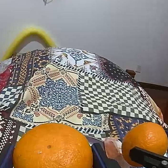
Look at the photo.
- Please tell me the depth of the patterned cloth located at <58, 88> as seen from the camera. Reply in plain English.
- The distance between the lens and the patterned cloth located at <58, 88> is 17.4 in.
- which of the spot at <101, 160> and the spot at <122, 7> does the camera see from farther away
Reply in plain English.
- From the camera's viewpoint, the farther of the spot at <101, 160> and the spot at <122, 7> is the spot at <122, 7>.
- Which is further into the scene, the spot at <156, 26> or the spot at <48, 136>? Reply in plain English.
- Measured from the camera, the farther of the spot at <156, 26> and the spot at <48, 136> is the spot at <156, 26>.
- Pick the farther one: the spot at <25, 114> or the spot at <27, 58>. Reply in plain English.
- Of the spot at <25, 114> and the spot at <27, 58>, the one farther from the camera is the spot at <27, 58>.
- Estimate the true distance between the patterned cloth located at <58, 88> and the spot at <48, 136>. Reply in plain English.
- The direct distance between the patterned cloth located at <58, 88> and the spot at <48, 136> works out to 13.7 in.
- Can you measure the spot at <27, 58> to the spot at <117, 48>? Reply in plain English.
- Between the spot at <27, 58> and the spot at <117, 48>, the distance is 47.0 in.
